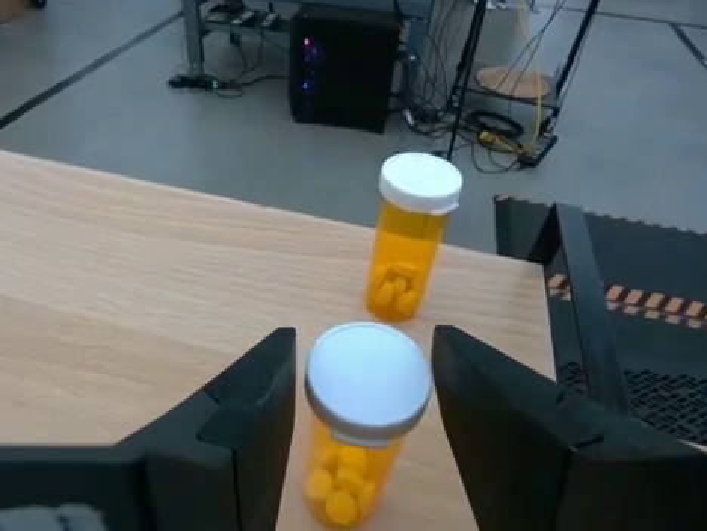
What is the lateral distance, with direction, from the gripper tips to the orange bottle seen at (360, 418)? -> 0.3 centimetres left
